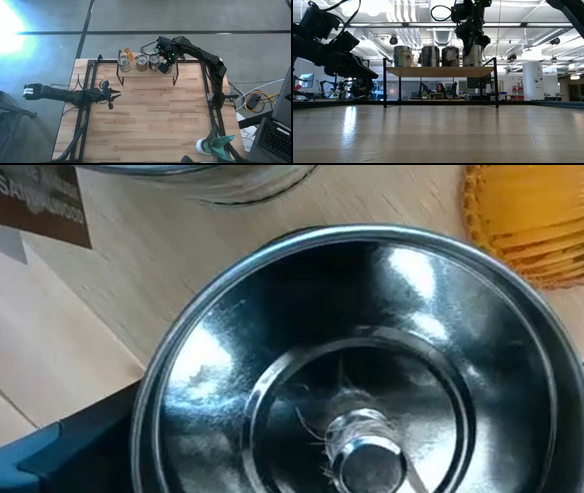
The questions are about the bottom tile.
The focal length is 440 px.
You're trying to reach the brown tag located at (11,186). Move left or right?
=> Left
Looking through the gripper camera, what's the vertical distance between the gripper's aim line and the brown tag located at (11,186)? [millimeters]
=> Up: 50 millimeters
